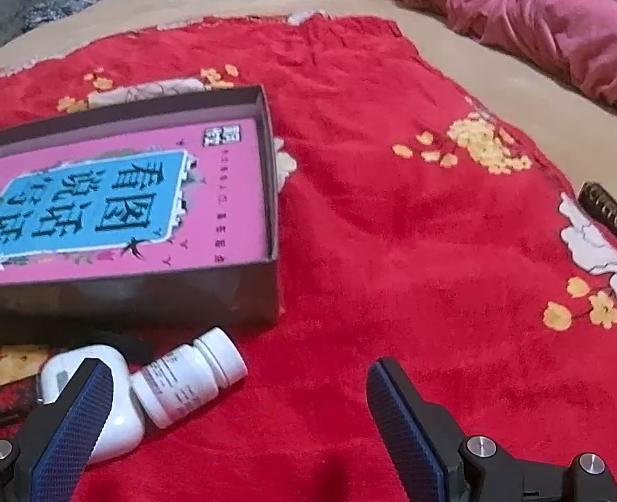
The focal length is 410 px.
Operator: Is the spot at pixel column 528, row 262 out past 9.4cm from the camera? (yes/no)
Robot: Yes.
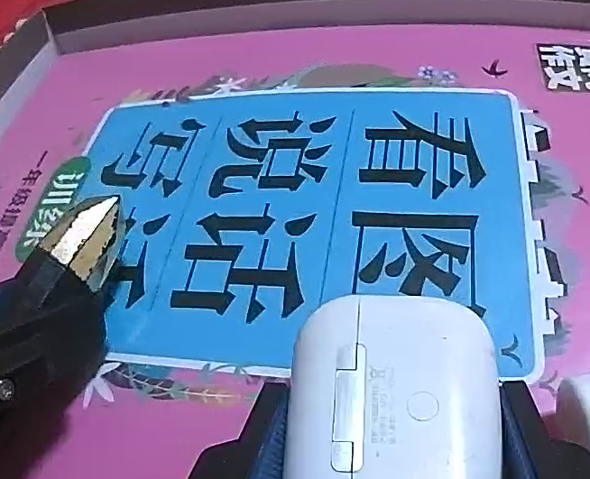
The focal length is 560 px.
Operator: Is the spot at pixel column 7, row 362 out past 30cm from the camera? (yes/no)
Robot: No.
